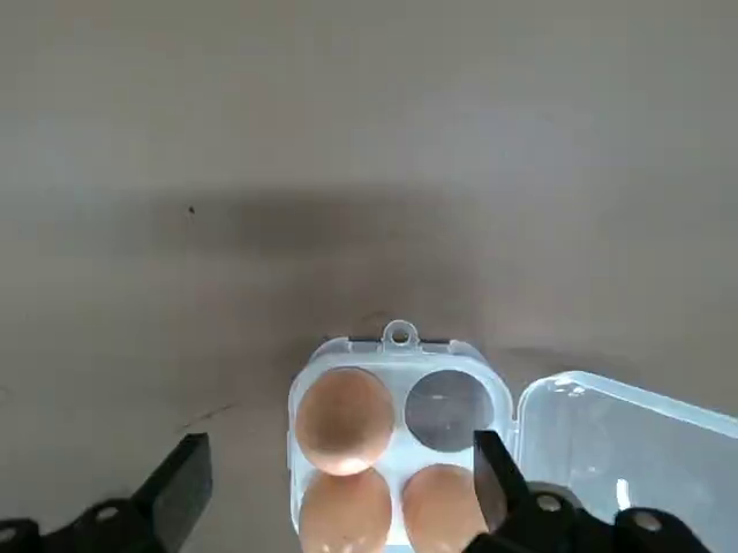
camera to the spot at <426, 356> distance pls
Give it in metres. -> 0.200
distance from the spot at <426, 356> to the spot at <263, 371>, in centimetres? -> 9.1
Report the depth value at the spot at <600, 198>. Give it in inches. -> 8.4
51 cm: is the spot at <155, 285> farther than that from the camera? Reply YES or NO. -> NO
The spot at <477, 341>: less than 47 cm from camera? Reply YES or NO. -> YES
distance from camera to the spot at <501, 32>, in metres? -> 0.201
